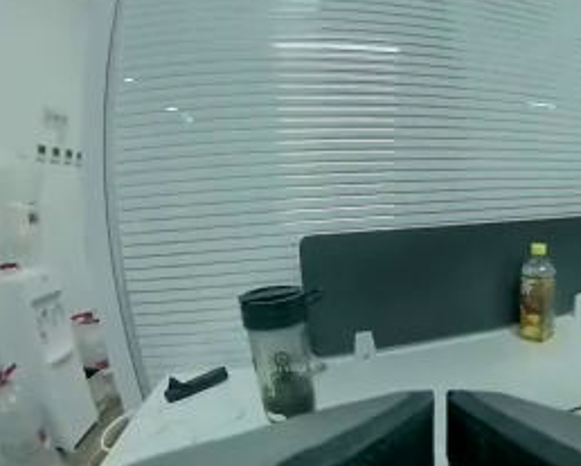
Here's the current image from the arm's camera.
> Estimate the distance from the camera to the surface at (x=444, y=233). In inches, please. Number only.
24.3
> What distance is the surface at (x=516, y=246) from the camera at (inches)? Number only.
23.8
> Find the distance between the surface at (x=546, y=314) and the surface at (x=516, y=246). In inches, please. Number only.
6.3
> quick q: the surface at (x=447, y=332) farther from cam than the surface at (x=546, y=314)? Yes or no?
yes
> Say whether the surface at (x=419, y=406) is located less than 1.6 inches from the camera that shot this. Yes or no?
no
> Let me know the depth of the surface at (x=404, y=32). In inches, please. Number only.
24.8
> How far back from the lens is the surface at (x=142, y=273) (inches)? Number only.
27.7
